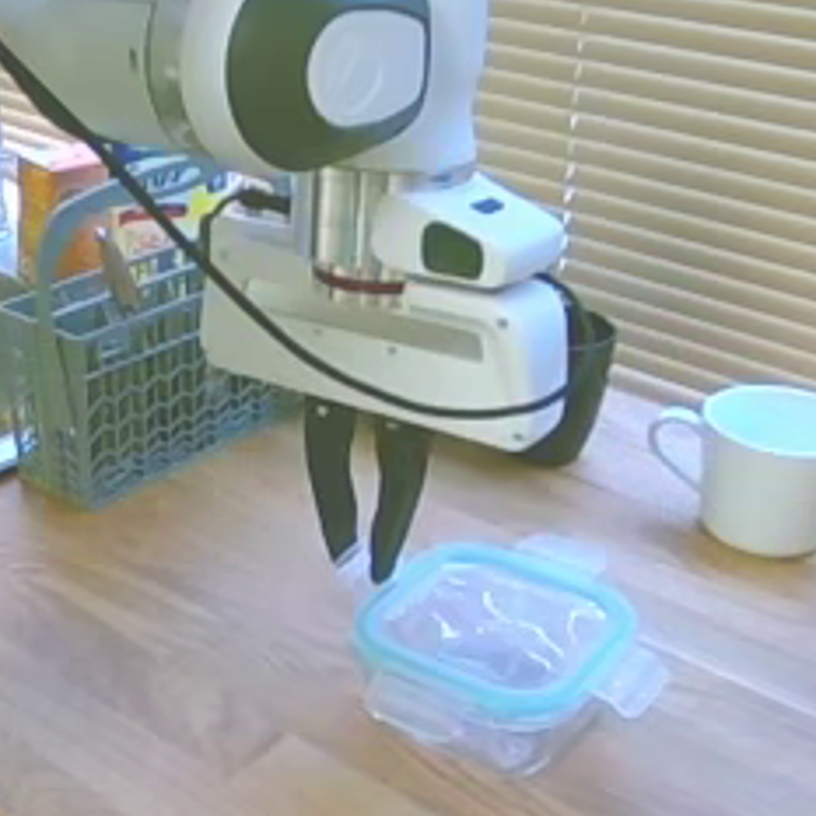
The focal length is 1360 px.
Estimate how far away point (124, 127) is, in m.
0.59
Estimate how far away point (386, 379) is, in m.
0.67
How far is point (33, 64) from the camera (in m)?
0.59
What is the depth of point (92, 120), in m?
0.60
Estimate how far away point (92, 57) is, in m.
0.57
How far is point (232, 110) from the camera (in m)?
0.53
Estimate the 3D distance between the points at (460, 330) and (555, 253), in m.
0.06
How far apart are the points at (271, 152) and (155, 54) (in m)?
0.06
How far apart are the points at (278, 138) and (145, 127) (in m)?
0.07
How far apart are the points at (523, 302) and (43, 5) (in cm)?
24.4
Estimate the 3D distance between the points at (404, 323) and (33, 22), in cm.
21.8
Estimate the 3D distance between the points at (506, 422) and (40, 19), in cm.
27.3
